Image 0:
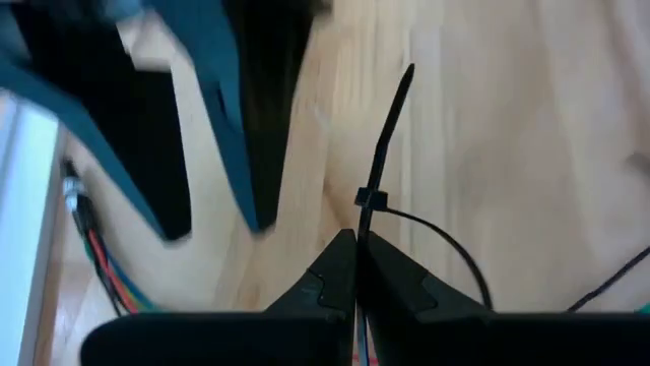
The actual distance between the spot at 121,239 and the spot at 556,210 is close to 26cm.
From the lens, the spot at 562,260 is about 16cm away.
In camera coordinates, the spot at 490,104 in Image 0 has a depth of 21cm.
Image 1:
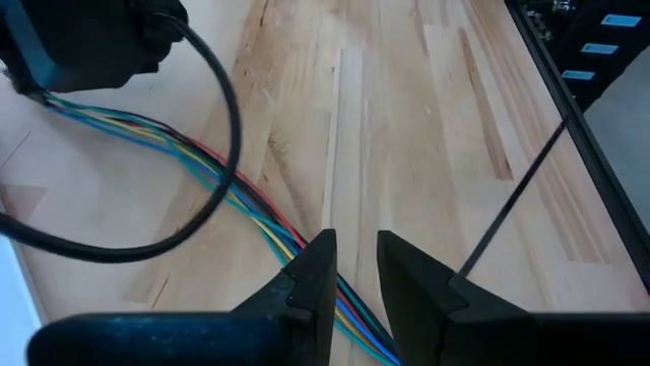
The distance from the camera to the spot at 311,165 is 24cm.
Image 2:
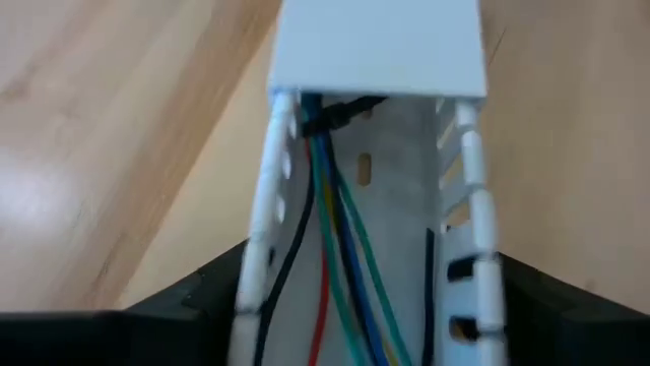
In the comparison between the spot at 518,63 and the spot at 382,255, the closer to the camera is the spot at 382,255.
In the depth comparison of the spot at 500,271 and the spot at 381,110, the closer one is the spot at 500,271.
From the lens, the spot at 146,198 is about 12cm away.
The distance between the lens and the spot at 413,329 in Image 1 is 7cm.
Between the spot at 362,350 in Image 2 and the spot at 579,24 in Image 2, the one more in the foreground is the spot at 362,350 in Image 2.
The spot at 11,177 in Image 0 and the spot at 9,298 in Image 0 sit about 9cm from each other.
